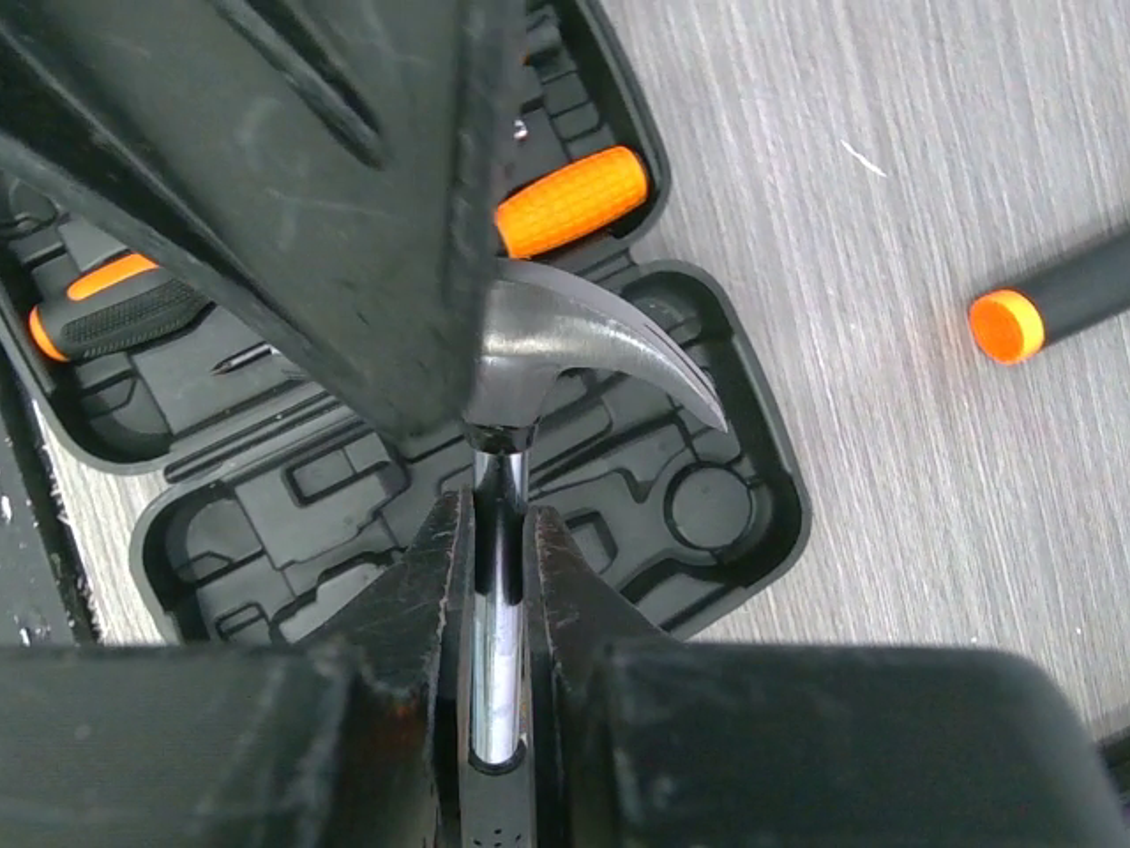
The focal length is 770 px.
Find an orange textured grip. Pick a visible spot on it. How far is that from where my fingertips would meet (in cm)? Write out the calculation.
Where the fingertips would meet: at (500, 513), depth ≈ 14.9 cm
Orange textured grip: at (576, 202), depth ≈ 29.5 cm
Forward = object depth − fingertip depth = 29.5 − 14.9 = 14.6 cm
Right of the fingertips ≈ 2.6 cm
Down from the fingertips ≈ -10.4 cm
Straight-line distance = √(forward² + right² + down²) = √(14.6² + 2.6² + (-10.4)²) = 18.1 cm
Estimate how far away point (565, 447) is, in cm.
31.9
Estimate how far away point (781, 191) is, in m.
0.34
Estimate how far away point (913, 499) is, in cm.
35.9
